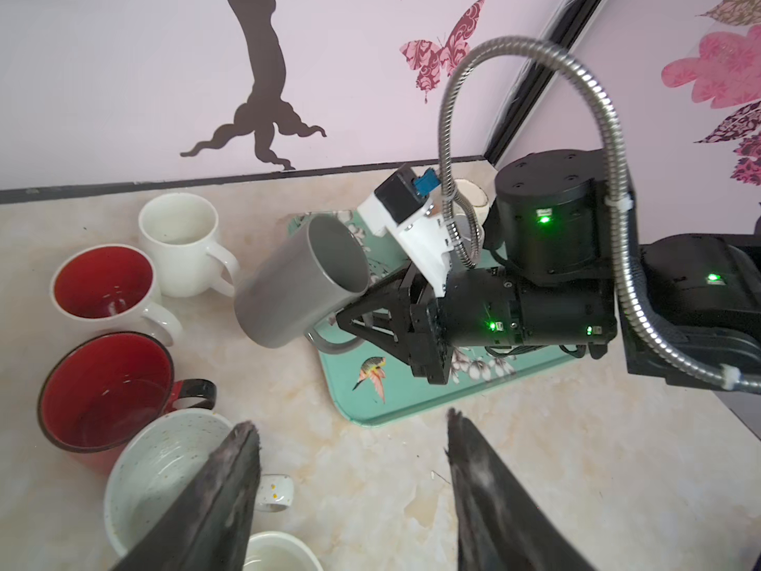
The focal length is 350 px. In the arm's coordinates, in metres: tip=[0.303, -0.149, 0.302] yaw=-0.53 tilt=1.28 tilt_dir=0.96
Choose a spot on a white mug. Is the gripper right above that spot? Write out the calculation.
White mug: pixel (180, 249)
Going straight down, the gripper lands at: (276, 551)
Offset right in the picture ≈ -0.132 m
Offset up in the picture ≈ 0.227 m
Picture right, in the arm's axes = (cos(yaw), sin(yaw)) = (cos(-0.53), sin(-0.53)) = (0.863, -0.506)
Picture up, in the arm's axes = (-sin(yaw), cos(yaw)) = (0.506, 0.863)
Move = offset right · picture right + offset up · picture up = -0.132 · (0.863, -0.506) + 0.227 · (0.506, 0.863) = (0.001, 0.263) m
New position = tip + move = (0.303, -0.149) + (0.001, 0.263) = (0.304, 0.114) m
Length of the move = √(0.001² + 0.263²) = 0.263 m
Lined up (within 0.02 m)? 0.263 ≥ 0.02, so no
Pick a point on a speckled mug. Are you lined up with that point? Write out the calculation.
Speckled mug: pixel (163, 465)
Going straight down, the gripper lands at: (276, 551)
Offset right in the picture ≈ -0.097 m
Offset up in the picture ≈ 0.059 m
Picture right, in the arm's axes = (cos(yaw), sin(yaw)) = (cos(-0.53), sin(-0.53)) = (0.863, -0.506)
Picture up, in the arm's axes = (-sin(yaw), cos(yaw)) = (0.506, 0.863)
Move = offset right · picture right + offset up · picture up = -0.097 · (0.863, -0.506) + 0.059 · (0.506, 0.863) = (-0.054, 0.100) m
New position = tip + move = (0.303, -0.149) + (-0.054, 0.100) = (0.249, -0.049) m
Length of the move = √((-0.054)² + 0.100²) = 0.114 m
Lined up (within 0.02 m)? 0.114 ≥ 0.02, so no
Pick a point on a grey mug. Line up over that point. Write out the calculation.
Grey mug: pixel (299, 292)
Going straight down, the gripper lands at: (276, 551)
Offset right in the picture ≈ -0.009 m, after correcting for the viewing angle (in raw pixels, the point is right of the landing spot)
Offset up in the picture ≈ 0.148 m
Picture right, in the arm's axes = (cos(yaw), sin(yaw)) = (cos(-0.53), sin(-0.53)) = (0.863, -0.506)
Picture up, in the arm's axes = (-sin(yaw), cos(yaw)) = (0.506, 0.863)
Move = offset right · picture right + offset up · picture up = -0.009 · (0.863, -0.506) + 0.148 · (0.506, 0.863) = (0.067, 0.132) m
New position = tip + move = (0.303, -0.149) + (0.067, 0.132) = (0.370, -0.017) m
Length of the move = √(0.067² + 0.132²) = 0.148 m
Lined up to begin with (within 0.02 m)? 0.148 ≥ 0.02, so no
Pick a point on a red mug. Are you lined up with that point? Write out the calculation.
Red mug: pixel (104, 285)
Going straight down, the gripper lands at: (276, 551)
Offset right in the picture ≈ -0.203 m
Offset up in the picture ≈ 0.201 m
Picture right, in the arm's axes = (cos(yaw), sin(yaw)) = (cos(-0.53), sin(-0.53)) = (0.863, -0.506)
Picture up, in the arm's axes = (-sin(yaw), cos(yaw)) = (0.506, 0.863)
Move = offset right · picture right + offset up · picture up = -0.203 · (0.863, -0.506) + 0.201 · (0.506, 0.863) = (-0.073, 0.276) m
New position = tip + move = (0.303, -0.149) + (-0.073, 0.276) = (0.230, 0.127) m
Length of the move = √((-0.073)² + 0.276²) = 0.285 m
Lined up (within 0.02 m)? 0.285 ≥ 0.02, so no
